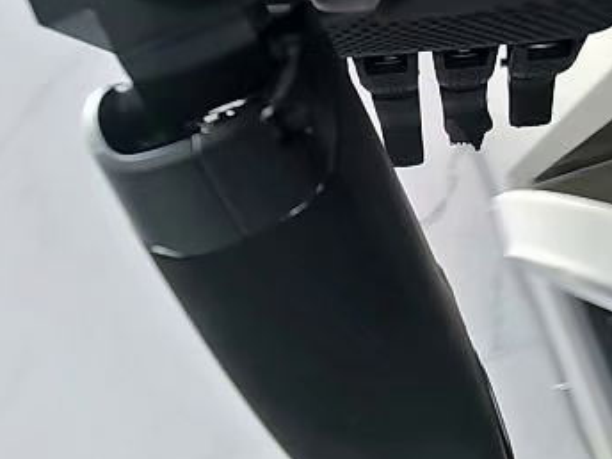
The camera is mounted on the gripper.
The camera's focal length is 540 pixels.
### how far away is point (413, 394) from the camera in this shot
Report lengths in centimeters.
Close to 6.6 cm.

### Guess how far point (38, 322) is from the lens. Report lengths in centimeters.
About 59.9 cm from the camera.

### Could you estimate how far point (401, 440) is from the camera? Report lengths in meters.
0.068 m.

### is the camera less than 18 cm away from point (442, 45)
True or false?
True

